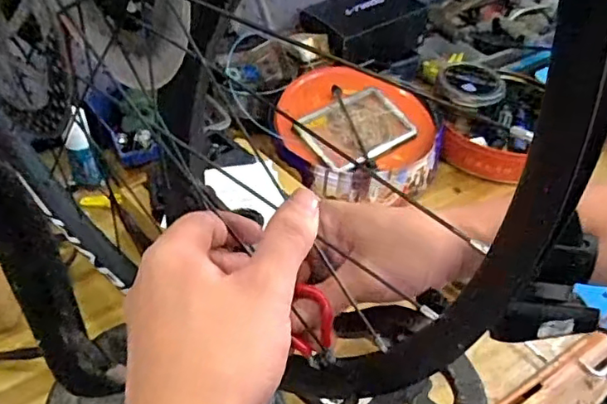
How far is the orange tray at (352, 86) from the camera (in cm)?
98.4
